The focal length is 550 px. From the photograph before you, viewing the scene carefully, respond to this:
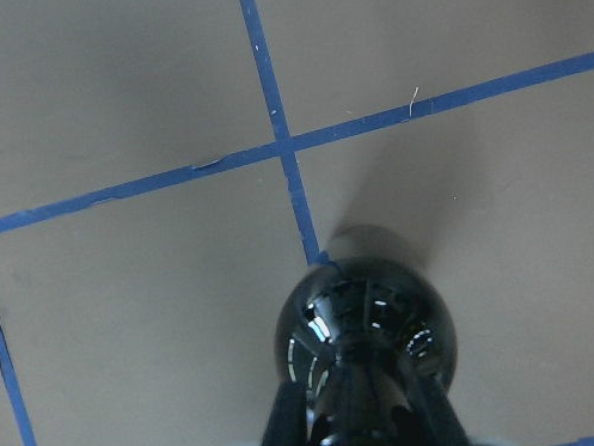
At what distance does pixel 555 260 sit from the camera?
1.130ft

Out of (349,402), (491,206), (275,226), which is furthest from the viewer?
(275,226)

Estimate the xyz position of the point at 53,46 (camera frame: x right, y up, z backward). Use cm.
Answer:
(-16.8, 12.2, -38.3)

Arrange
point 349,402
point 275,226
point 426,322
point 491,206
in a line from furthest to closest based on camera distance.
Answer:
1. point 275,226
2. point 491,206
3. point 426,322
4. point 349,402

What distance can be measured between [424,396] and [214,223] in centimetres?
25.7

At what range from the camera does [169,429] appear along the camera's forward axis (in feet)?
1.318

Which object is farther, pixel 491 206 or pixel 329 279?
pixel 491 206

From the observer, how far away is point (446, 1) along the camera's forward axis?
0.338 m

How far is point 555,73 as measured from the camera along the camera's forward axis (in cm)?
33.2

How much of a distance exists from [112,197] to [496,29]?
27.7 cm

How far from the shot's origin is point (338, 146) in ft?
1.178

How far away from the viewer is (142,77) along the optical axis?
0.375 m

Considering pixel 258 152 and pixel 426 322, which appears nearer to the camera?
pixel 426 322

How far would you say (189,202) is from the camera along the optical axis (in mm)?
380

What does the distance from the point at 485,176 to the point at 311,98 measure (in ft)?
0.403

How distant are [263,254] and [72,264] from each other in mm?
139

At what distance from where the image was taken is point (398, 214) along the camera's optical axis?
1.173 ft

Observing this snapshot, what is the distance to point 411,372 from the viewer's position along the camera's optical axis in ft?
0.547

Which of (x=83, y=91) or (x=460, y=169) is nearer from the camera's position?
(x=460, y=169)

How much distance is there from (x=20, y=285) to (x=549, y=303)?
14.36 inches

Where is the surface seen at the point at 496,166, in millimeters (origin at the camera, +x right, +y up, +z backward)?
(126, 36, -344)

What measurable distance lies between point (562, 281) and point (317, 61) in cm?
21.1

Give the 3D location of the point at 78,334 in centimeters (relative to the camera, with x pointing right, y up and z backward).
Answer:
(-15.6, -7.9, -40.5)
